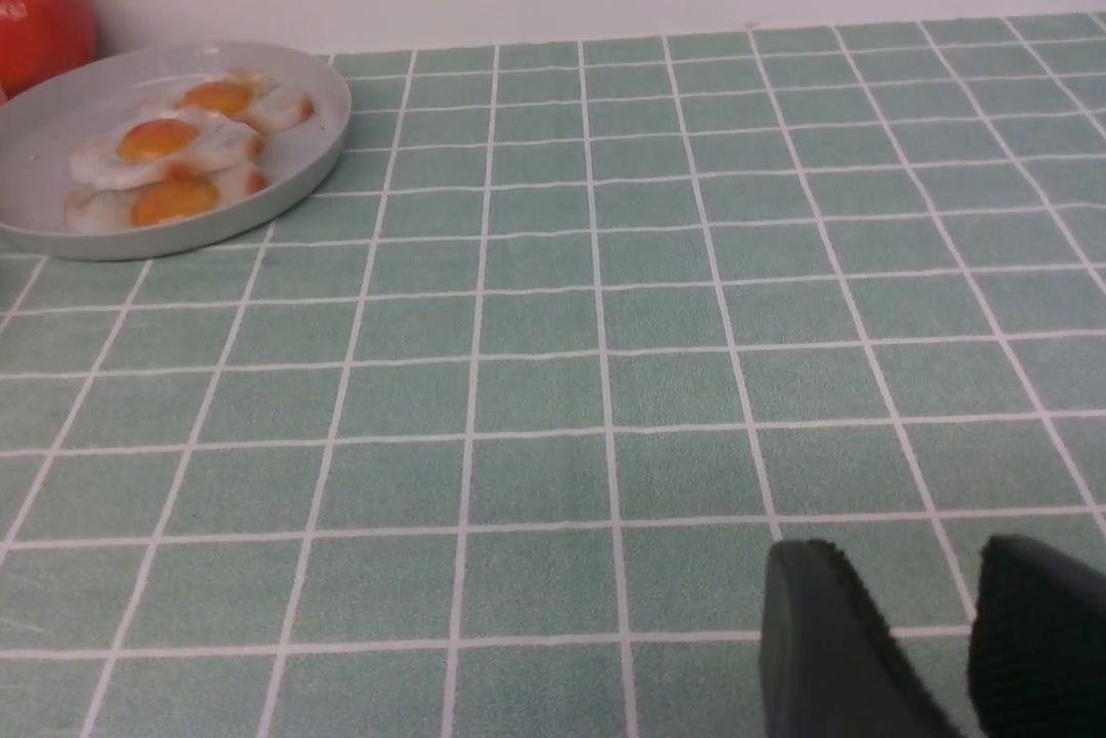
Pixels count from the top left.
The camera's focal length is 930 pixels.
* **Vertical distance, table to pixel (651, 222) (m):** 0.00
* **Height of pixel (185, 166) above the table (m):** 0.02
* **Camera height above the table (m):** 0.23
